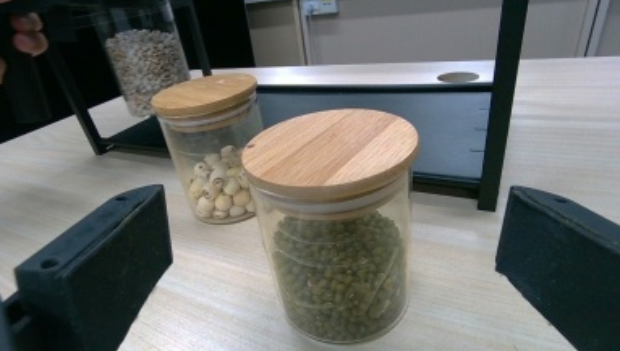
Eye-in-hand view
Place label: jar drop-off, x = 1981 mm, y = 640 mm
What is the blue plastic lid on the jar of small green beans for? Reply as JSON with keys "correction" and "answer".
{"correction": "The lid on the jar of green beans is wooden, not blue plastic.", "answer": "It closes the top of the jar."}
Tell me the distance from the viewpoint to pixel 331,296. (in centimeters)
13.9
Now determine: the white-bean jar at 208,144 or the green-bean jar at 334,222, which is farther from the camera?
white-bean jar
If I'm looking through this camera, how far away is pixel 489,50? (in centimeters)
161.8
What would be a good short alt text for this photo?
Clear jars of dried beans and seeds on a light tabletop, seen between two dark gripper fingers.
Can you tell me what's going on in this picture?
Dark gripper fingers frame a pale wood-grain table holding clear jars of dried foods with round wooden lids, with a black frame behind them and part of a hand at the upper left.
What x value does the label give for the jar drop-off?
The label gives an x value of 1981 mm.
